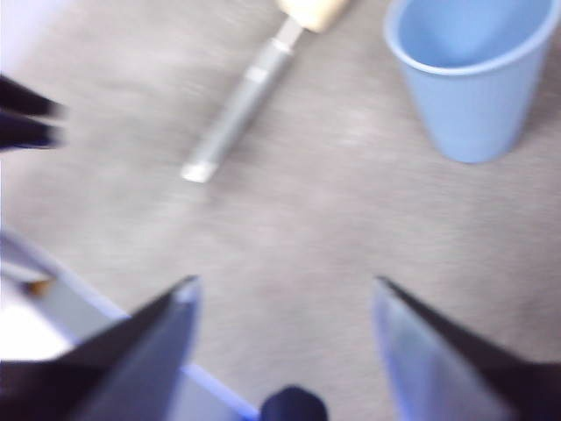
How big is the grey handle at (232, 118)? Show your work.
Physical size: about 16.5 cm
Edge pixels: (192, 180), (283, 44)
Apparent size = sqrt((283 - 192)^2 + (180 - 44)^2) = 164 px
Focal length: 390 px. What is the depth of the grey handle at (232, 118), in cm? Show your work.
Depth = focal length * physical size / apparent size = 390 * 16.5 / 164 = 39.2 cm
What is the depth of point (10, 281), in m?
0.43
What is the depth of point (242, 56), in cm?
44.0
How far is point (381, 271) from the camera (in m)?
0.28
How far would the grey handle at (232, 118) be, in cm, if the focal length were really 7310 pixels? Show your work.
Depth = focal length * physical size / apparent size = 7310 * 16.5 / 164 = 735.5 cm
